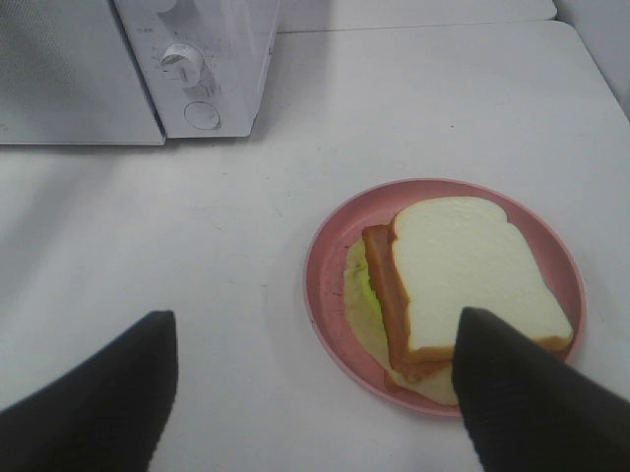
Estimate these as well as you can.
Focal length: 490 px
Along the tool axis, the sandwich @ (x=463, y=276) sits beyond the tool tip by 20.8 cm.
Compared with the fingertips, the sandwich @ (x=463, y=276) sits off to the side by 10.9 cm right.
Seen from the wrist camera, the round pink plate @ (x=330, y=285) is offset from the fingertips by 1.8 cm right.
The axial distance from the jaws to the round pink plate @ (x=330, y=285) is 25.8 cm.
